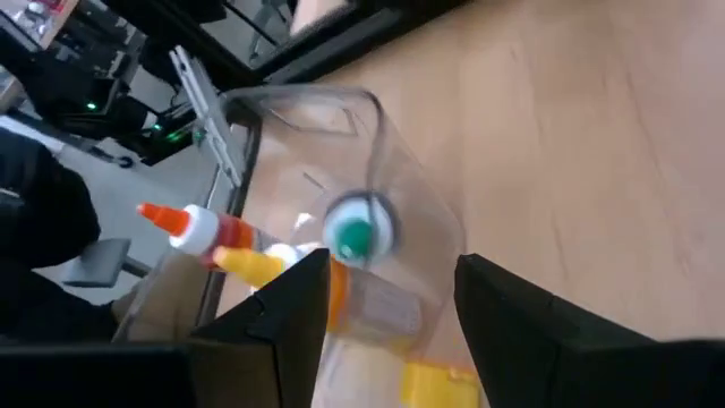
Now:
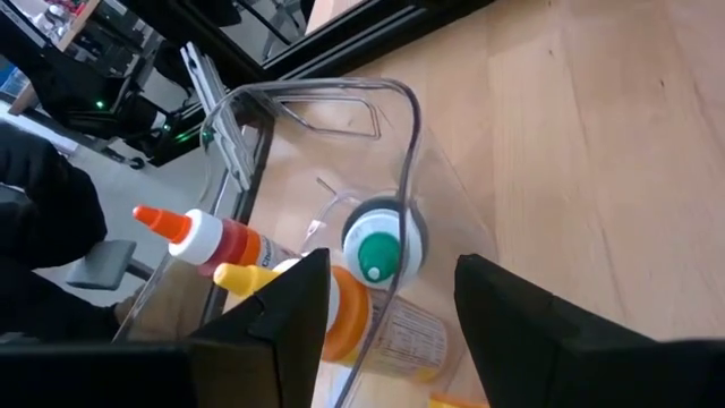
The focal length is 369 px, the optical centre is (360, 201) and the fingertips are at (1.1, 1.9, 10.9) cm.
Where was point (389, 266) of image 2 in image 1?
[361, 247]
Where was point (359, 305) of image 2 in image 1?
[339, 283]
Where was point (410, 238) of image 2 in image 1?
[380, 223]
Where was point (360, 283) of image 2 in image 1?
[339, 263]
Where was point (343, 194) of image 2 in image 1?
[328, 187]
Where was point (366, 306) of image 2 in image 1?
[345, 283]
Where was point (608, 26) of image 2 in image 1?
[567, 28]
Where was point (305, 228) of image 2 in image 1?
[294, 219]
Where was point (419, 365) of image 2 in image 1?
[397, 335]
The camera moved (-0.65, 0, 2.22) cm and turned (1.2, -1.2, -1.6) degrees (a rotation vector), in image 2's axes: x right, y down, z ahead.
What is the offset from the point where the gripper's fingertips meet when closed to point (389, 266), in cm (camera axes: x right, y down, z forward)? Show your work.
Same point in image 1: (361, 247)
Lens distortion: small
Without the rotation = (361, 247) rotated by (-1.2, 1.2, 1.6) degrees = (367, 255)
Shift in x = 367 - 389 = -22 px
Pixels from centre = 367 - 360 = 7 px
Depth = (focal length × move right - pixels from centre × move ahead) / shift = (369 × (-0.65) - 7 × 2.22) / (-22) = (-239.85 - 15.54) / (-22) = -255.39 / (-22) = 11.6 cm
Right of the camera = (x - centre x) × depth / focal length = (389 - 360) × 11.6 / 369 = 0.9 cm
Down from the camera = (y - centre y) × depth / focal length = (266 - 201) × 11.6 / 369 = 2.0 cm
Offset = (right, down, depth) - fingertips = (0.9, 2.0, 11.6) - (1.1, 1.9, 10.9) = (-0.2, 0.1, 0.7) cm
Would closing now pinch that exact spot? maybe
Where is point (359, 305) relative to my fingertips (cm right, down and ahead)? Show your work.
Same point in image 1: (339, 283)
Lens distortion: small
Without the rotation = (339, 283) rotated by (-1.2, 1.2, 1.6) degrees = (344, 291)
Shift in x = 344 - 359 = -15 px
Pixels from centre = 344 - 360 = -16 px
Depth = (focal length × move right - pixels from centre × move ahead) / shift = (369 × (-0.65) - (-16) × 2.22) / (-15) = (-239.85 - (-35.52)) / (-15) = -204.33 / (-15) = 13.6 cm
Right of the camera = (x - centre x) × depth / focal length = (359 - 360) × 13.6 / 369 = 0.0 cm
Down from the camera = (y - centre y) × depth / focal length = (305 - 201) × 13.6 / 369 = 3.8 cm
Offset = (right, down, depth) - fingertips = (0.0, 3.8, 13.6) - (1.1, 1.9, 10.9) = (-1.1, 1.9, 2.7) cm
Would closing now pinch that exact spot? no
